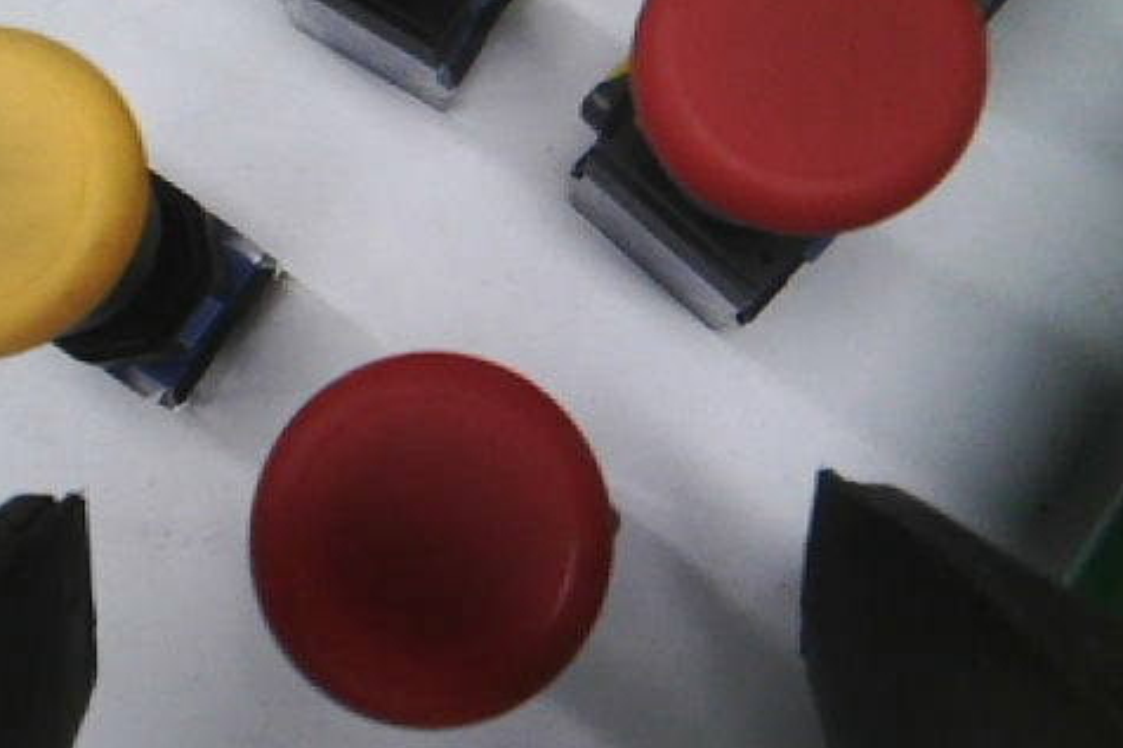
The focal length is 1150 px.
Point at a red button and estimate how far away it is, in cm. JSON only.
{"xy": [432, 536], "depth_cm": 11.9}
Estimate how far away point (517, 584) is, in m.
0.118
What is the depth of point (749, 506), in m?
0.192
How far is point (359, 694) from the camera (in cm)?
11.8
